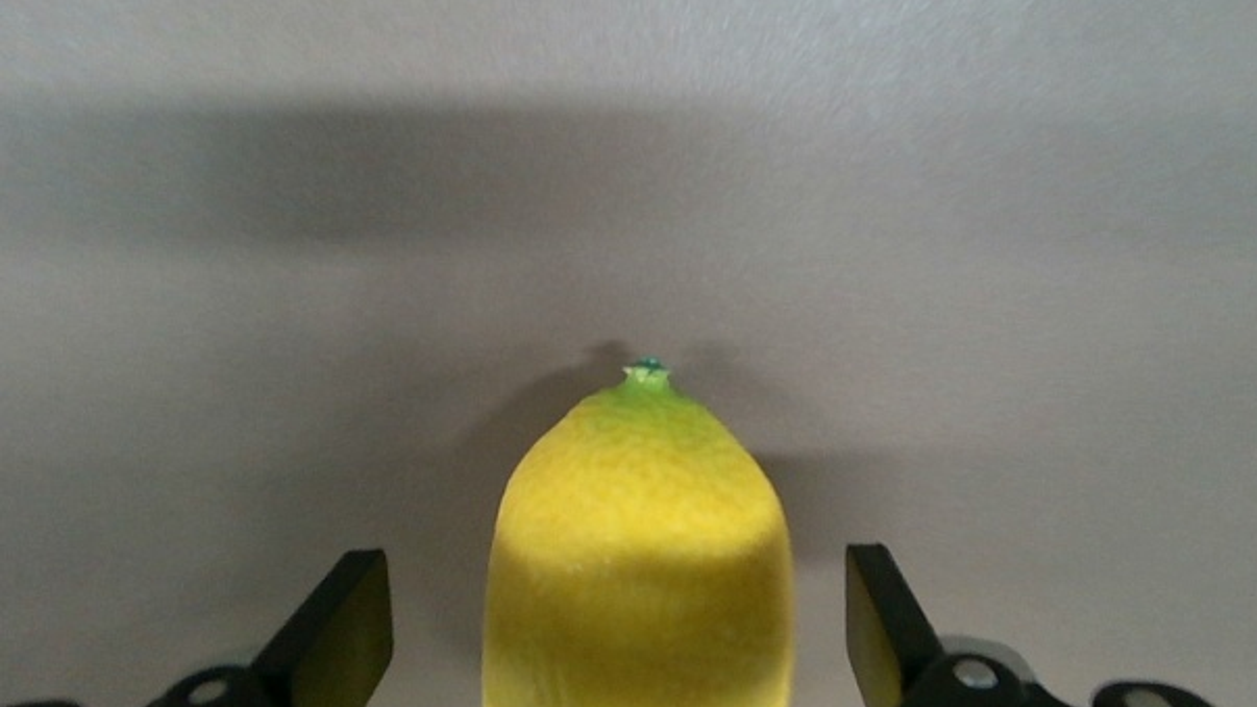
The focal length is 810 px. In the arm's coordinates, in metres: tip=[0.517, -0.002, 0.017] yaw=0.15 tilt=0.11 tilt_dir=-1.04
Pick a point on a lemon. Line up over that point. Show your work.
Lemon: pixel (636, 643)
Going straight down, the gripper lands at: (618, 559)
Gap right in the picture ≈ 0.003 m
Gap up in the picture ≈ 0.010 m (as if seen from straight overhead; perspective puts the point's pixel below the landing spot)
Picture right, in the arm's axes = (cos(yaw), sin(yaw)) = (cos(0.15), sin(0.15)) = (0.989, 0.149)
Picture up, in the arm's axes = (-sin(yaw), cos(yaw)) = (-0.149, 0.989)
Move = gap right · picture right + gap up · picture up = 0.003 · (0.989, 0.149) + 0.010 · (-0.149, 0.989) = (0.001, 0.010) m
Goal = tip + move = (0.517, -0.002) + (0.001, 0.010) = (0.518, 0.008) m
Distance to move = √(0.001² + 0.010²) = 0.010 m
Lined up to begin with (within 0.02 m)? 0.010 < 0.02, so yes
